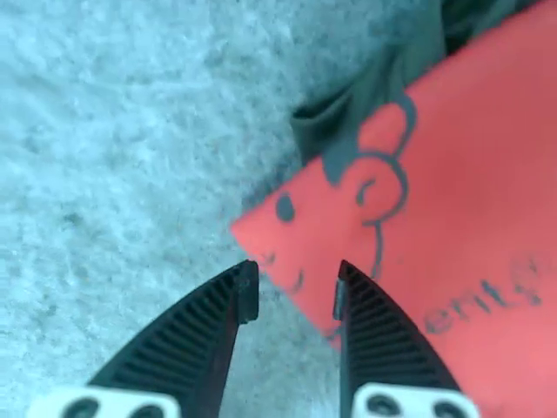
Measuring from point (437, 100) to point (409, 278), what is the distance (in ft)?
0.216

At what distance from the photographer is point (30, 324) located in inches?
8.11

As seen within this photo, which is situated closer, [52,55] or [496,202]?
[496,202]

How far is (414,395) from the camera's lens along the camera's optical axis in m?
0.074

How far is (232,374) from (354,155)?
152 millimetres

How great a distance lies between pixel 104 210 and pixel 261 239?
2.91 inches

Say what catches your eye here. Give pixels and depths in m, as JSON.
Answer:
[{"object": "red shirt", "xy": [436, 218], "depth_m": 0.128}, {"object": "dark olive garment", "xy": [348, 122], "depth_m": 0.135}]

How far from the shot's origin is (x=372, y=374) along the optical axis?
8.5cm

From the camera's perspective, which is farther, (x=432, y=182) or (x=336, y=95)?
(x=336, y=95)

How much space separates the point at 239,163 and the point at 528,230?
0.343 ft

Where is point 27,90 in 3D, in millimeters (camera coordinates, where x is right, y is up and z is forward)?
(-98, 45, 149)

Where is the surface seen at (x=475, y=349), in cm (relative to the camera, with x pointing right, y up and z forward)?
(7.3, -5.4, 15.2)

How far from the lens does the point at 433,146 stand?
0.115m

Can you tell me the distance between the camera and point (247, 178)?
0.535 feet

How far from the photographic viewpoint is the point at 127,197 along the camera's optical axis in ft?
0.555

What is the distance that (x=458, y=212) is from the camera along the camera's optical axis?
12.5 cm

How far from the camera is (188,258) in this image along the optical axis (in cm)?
18.3

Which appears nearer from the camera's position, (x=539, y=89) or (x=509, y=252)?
(x=539, y=89)
